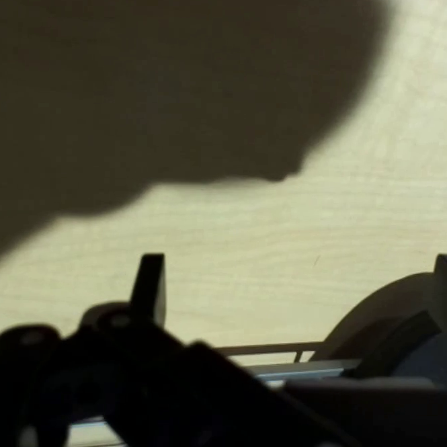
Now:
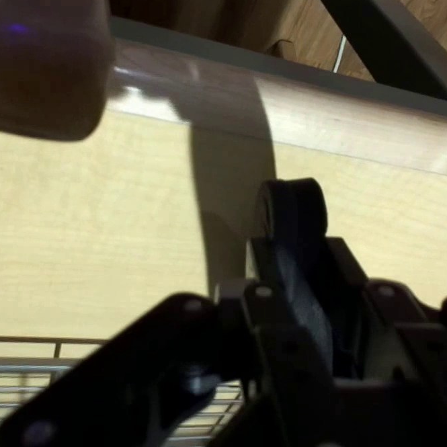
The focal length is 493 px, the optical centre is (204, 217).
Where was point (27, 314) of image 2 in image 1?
[279, 310]
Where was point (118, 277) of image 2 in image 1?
[390, 244]
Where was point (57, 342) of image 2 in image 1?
[298, 350]
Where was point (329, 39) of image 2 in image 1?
hidden
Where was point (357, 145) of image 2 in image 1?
out of view
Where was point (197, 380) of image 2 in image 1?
on the gripper
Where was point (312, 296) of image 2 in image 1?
on the gripper
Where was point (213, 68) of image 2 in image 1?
out of view
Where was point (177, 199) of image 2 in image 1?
out of view
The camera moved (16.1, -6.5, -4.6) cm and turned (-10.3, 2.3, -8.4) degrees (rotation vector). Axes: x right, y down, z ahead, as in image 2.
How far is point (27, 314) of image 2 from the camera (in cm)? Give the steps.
Same point in image 1: (279, 310)
Lens distortion: small
With the camera's turn undone = (279, 310) rotated by (10.3, -2.3, 8.4) degrees = (250, 229)
Shift in x = 250 - 27 = 223 px
Pixels from centre = 250 - 204 = 46 px
Depth = (focal length · move right - pixels from centre · move ahead) / shift = (493 · 16.1 - 46 · (-4.6)) / 223 = (7937.3 - (-211.6)) / 223 = 8148.9 / 223 = 36.5 cm
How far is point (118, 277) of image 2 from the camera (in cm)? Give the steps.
Same point in image 1: (390, 244)
Lens distortion: small
With the camera's turn undone = (390, 244) rotated by (10.3, -2.3, 8.4) degrees = (369, 181)
Shift in x = 369 - 118 = 251 px
Pixels from centre = 369 - 204 = 165 px
Depth = (focal length · move right - pixels from centre · move ahead) / shift = (493 · 16.1 - 165 · (-4.6)) / 251 = (7937.3 - (-759)) / 251 = 8696.3 / 251 = 34.6 cm
